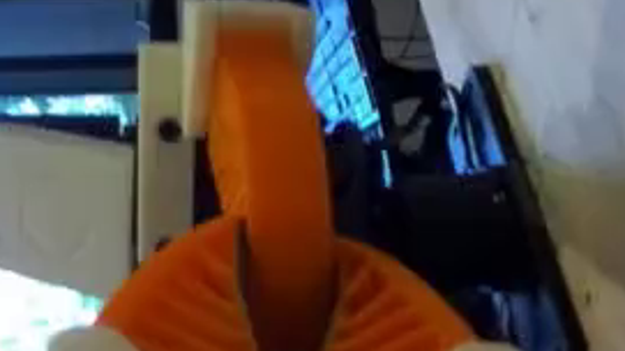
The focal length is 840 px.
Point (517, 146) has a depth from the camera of 464 millimetres.
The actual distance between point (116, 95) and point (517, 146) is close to 3384 millimetres.
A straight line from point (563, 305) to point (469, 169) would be 129 millimetres long.
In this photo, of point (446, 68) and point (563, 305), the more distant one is point (446, 68).
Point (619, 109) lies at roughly 352 millimetres from the camera.
